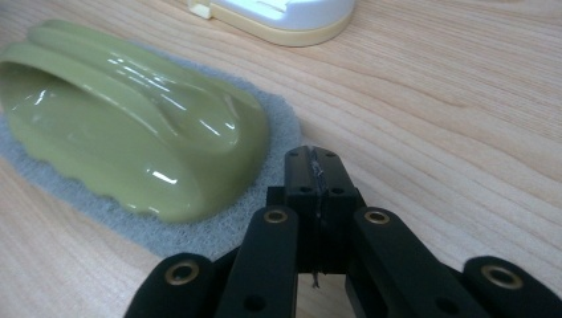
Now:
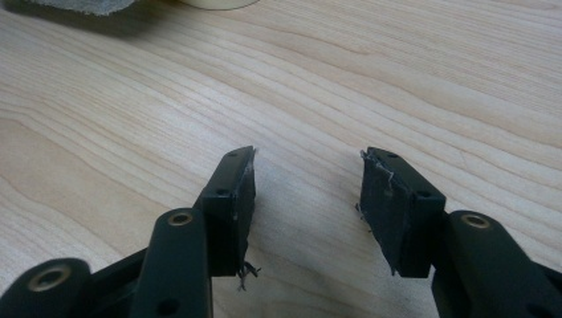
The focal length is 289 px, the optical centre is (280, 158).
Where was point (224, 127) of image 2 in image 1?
hidden
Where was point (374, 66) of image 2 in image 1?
[472, 123]
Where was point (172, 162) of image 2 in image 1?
hidden
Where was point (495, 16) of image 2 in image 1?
out of view
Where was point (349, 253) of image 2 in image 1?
out of view
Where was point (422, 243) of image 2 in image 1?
on the gripper
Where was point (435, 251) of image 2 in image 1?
on the gripper
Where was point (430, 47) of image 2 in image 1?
[538, 98]
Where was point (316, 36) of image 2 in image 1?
[403, 82]
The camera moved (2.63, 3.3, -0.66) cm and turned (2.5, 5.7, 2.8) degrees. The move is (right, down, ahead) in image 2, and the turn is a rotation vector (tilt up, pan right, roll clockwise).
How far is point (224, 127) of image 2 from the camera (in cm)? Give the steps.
In image 1: hidden, so can't triangulate
Depth by eye ≈ 12.8 cm
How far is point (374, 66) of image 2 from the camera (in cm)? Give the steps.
In image 1: (472, 123)
Lens distortion: small
Without the rotation = (472, 123) rotated by (-2.5, -5.7, -2.8) degrees = (431, 129)
Shift in y = 129 - 66 = 63 px
Pixels from centre = 129 - 158 = -29 px
Depth = (focal length × move down - pixels from centre × move ahead) / shift = (289 × 3.3 - (-29) × (-0.66)) / 63 = (953.7 - 19.14) / 63 = 934.56 / 63 = 14.8 cm
